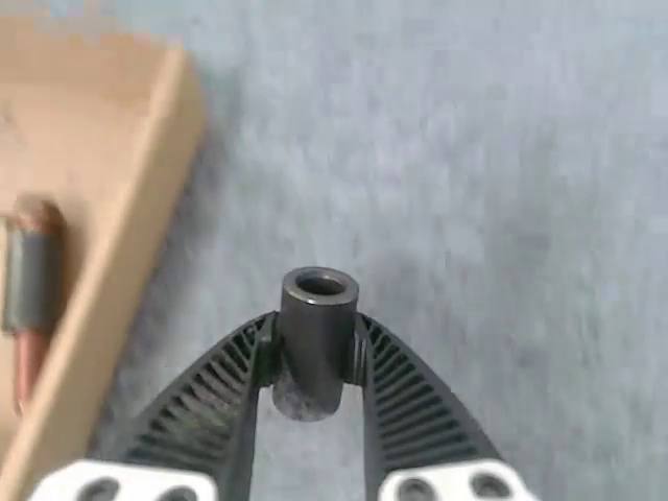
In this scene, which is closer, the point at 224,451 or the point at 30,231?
the point at 224,451

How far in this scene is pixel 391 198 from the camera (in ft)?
0.825

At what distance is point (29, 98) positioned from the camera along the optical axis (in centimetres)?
25.8

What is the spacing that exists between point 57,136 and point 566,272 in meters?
0.276

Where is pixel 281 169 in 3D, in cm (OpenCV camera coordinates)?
(-2.6, -4.2, 25.5)

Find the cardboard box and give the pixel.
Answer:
[129, 229]

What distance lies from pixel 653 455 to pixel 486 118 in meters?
0.189

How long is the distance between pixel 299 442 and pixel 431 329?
82 mm

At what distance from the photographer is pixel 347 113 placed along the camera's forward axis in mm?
269

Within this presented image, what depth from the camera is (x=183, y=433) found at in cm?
8.7

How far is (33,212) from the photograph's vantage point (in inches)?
8.63

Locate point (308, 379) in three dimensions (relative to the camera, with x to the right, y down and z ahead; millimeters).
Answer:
(-5, 34, 120)

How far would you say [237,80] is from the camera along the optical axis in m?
0.275

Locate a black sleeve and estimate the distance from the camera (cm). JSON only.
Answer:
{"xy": [315, 335], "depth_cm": 11.5}

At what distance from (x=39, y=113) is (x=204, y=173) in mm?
95

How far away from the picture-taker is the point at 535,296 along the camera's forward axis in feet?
0.782

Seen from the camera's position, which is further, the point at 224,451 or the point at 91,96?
the point at 91,96

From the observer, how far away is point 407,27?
0.292 m
